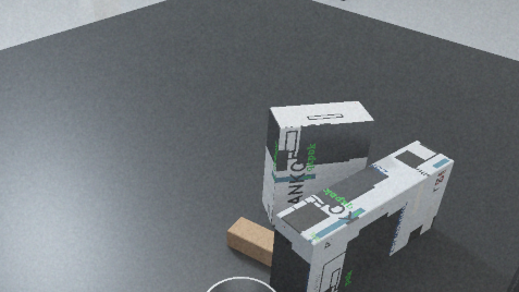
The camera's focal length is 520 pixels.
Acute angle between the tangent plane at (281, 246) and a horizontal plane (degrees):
90 deg
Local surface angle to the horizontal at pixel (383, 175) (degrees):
0 deg
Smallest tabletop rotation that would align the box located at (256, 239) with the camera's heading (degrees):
60 deg
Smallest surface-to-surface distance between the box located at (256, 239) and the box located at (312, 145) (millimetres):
24 mm
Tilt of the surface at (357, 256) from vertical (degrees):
0 deg
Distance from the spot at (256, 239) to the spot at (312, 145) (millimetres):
102 mm
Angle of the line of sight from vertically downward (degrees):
56 deg
